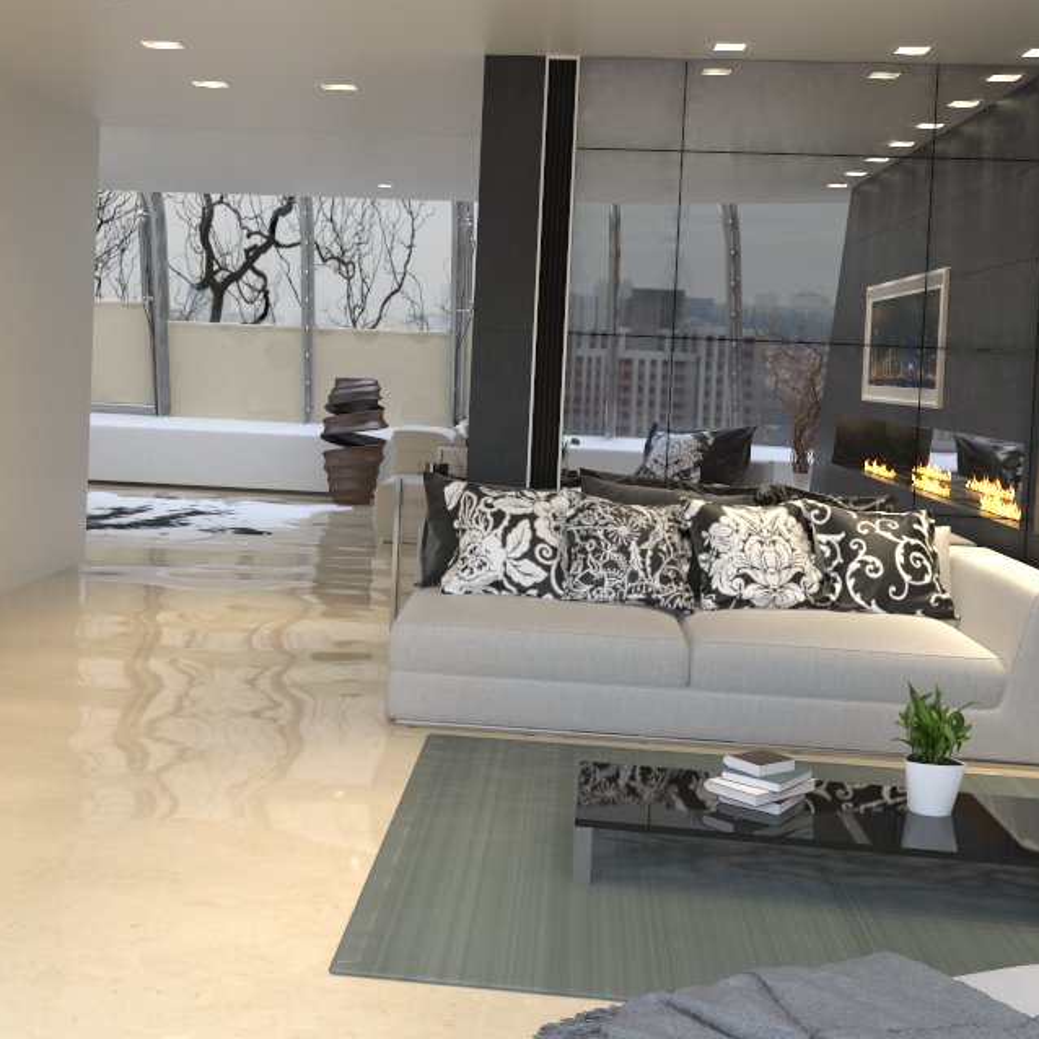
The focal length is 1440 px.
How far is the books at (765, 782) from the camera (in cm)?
419.4
